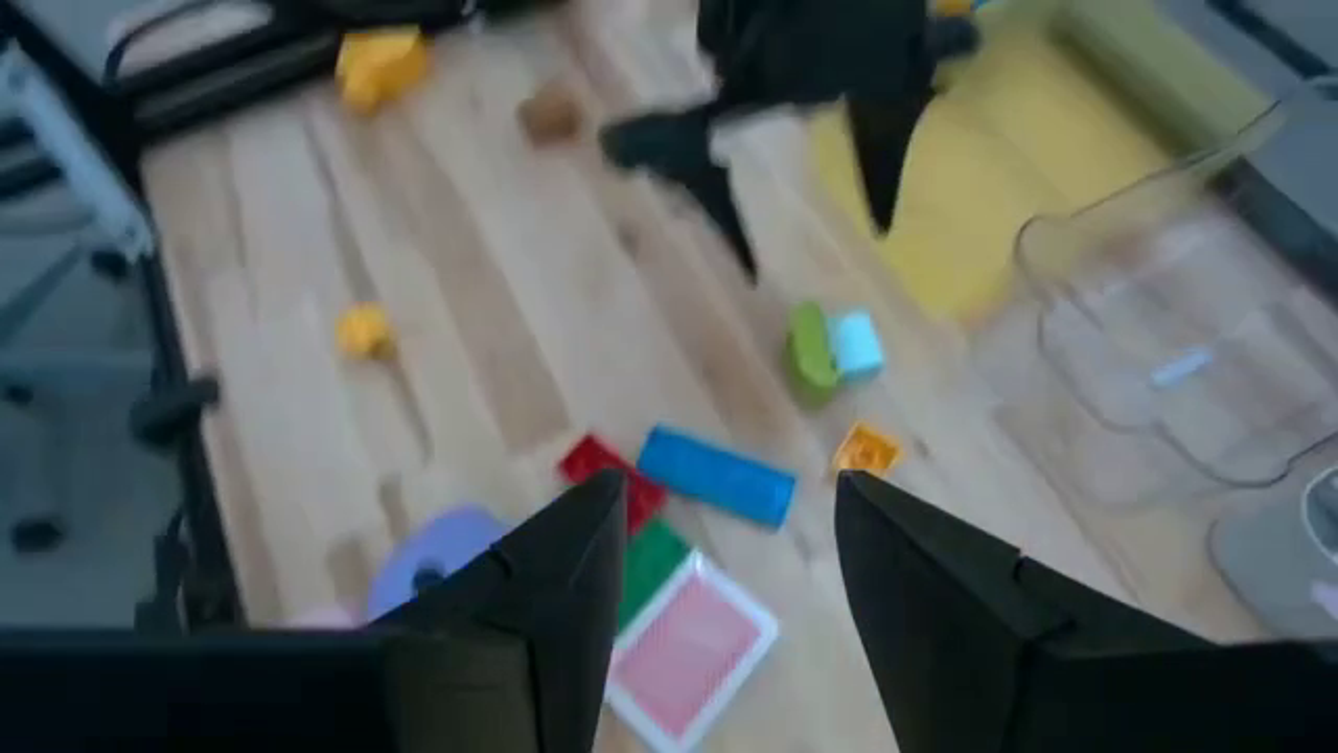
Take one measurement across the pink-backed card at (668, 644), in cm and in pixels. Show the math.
Actual span ~ 6.6 cm
Edge pixels: (635, 617), (730, 696)
Span in pixels = sqrt((730 - 635)**2 + (696 - 617)**2) = 124 px
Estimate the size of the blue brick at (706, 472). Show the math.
Actual span ~ 9.7 cm
Edge pixels: (642, 448), (788, 504)
Span in pixels = sqrt((788 - 642)**2 + (504 - 448)**2) = 156 px
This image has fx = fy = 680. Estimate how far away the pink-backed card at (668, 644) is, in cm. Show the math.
Distance from the camera = focal length * actual span / span in pixels = 680 * 6.6 / 124 = 36.2 cm
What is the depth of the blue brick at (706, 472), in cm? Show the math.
Distance from the camera = focal length * actual span / span in pixels = 680 * 9.7 / 156 = 42.3 cm
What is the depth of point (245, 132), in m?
0.579
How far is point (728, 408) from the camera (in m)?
0.450
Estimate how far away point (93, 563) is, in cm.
127.9
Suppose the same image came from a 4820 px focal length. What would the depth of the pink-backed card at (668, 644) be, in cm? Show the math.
Distance from the camera = focal length * actual span / span in pixels = 4820 * 6.6 / 124 = 256.5 cm
